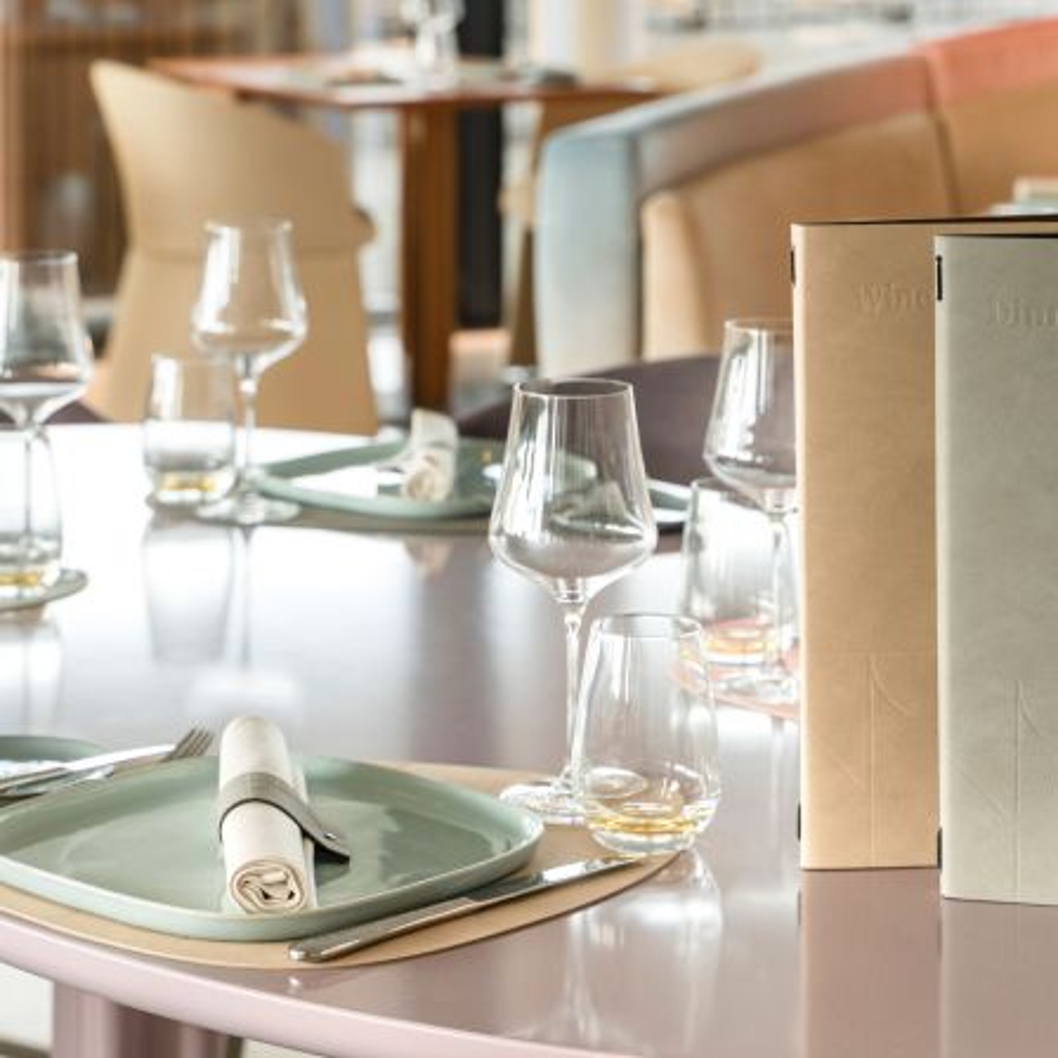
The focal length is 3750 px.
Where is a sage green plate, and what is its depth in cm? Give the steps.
Pixel: (421, 511)
Edge pixels: (260, 478), (686, 501)
Span in pixels = √((686 − 260)² + (501 − 478)²) = 427 px
Physical span ≈ 29.2 cm
Depth = focal length × physical span ÷ span in pixels = 3750 × 29.2 ÷ 427 = 256.4 cm
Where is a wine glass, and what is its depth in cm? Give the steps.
Pixel: (570, 520)
Edge pixels: (551, 818), (579, 379)
Span in pixels = √((579 − 551)² + (818 − 379)²) = 440 px
Physical span ≈ 22.2 cm
Depth = focal length × physical span ÷ span in pixels = 3750 × 22.2 ÷ 440 = 189.2 cm
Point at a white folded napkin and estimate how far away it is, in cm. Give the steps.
Pixel: (263, 825)
Edge pixels: (249, 716), (275, 912)
Span in pixels = √((275 − 249)² + (912 − 716)²) = 198 px
Physical span ≈ 9.0 cm
Depth = focal length × physical span ÷ span in pixels = 3750 × 9.0 ÷ 198 = 170.5 cm
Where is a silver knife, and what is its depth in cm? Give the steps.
Pixel: (449, 908)
Edge pixels: (294, 955), (638, 860)
Span in pixels = √((638 − 294)² + (955 − 860)²) = 357 px
Physical span ≈ 16.1 cm
Depth = focal length × physical span ÷ span in pixels = 3750 × 16.1 ÷ 357 = 169.1 cm
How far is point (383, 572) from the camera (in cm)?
237.2
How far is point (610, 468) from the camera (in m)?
1.895
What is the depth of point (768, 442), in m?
2.124
